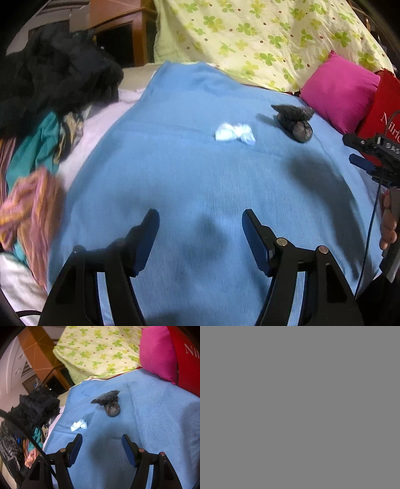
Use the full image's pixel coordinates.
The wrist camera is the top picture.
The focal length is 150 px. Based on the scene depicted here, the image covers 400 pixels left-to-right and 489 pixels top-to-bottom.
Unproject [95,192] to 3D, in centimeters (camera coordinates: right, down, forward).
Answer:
(-16.4, 3.1, 19.9)

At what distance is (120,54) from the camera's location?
61.7 cm

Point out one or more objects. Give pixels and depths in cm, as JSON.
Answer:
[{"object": "blanket", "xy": [200, 175], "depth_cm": 22.7}]

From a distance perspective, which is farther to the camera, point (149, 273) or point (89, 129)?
point (89, 129)

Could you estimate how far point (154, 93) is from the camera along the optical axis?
44.6 cm

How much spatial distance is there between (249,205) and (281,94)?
64.6 cm

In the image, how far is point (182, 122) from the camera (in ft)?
1.072

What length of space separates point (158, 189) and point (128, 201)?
0.046 meters

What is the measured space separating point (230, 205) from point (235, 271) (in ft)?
0.280

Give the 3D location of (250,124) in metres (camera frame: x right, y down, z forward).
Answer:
(0.119, -0.111, 0.335)

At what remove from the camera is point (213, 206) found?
0.636 ft

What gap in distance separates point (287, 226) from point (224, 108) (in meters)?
0.335

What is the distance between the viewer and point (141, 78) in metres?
0.527

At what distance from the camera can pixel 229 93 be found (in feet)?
1.588

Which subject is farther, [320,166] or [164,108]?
[164,108]

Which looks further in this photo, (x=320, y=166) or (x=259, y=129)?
(x=259, y=129)

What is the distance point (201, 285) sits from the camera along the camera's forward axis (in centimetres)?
13.1

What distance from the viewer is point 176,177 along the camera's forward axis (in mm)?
224
